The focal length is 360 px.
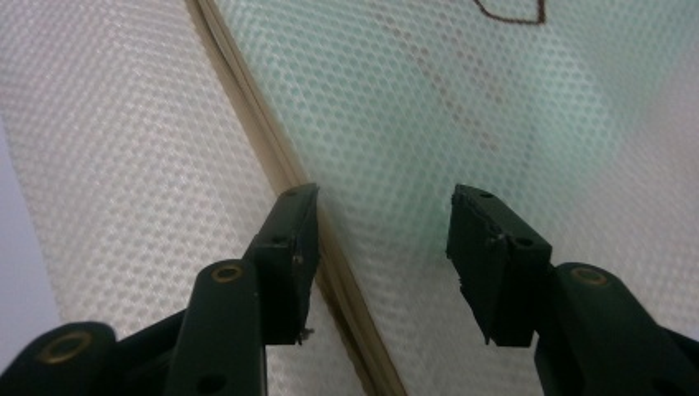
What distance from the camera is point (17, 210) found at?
12.7cm

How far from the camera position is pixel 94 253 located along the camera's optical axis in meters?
0.122

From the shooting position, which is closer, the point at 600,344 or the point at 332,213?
the point at 600,344

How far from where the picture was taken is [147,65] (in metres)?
0.142

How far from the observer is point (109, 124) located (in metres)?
0.134

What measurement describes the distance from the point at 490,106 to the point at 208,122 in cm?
11.2

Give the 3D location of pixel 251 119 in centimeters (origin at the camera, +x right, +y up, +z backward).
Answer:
(-3.7, 3.0, -13.7)

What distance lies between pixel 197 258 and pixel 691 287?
0.172 meters

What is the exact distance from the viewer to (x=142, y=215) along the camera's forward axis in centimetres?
12.6

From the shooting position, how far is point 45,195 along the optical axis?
0.126 metres

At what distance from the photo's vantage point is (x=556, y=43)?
15.3 centimetres

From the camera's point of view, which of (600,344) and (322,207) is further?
(322,207)

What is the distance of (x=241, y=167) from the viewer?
13.2 cm

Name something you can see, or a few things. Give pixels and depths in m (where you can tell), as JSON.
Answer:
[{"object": "mesh", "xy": [396, 124]}, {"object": "zipper", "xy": [272, 155], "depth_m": 0.131}]

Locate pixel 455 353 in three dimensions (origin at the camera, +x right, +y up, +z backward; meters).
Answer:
(0.030, -0.043, -0.099)

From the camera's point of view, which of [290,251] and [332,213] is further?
[332,213]

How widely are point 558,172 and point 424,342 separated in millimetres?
89

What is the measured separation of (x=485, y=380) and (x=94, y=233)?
0.134 meters
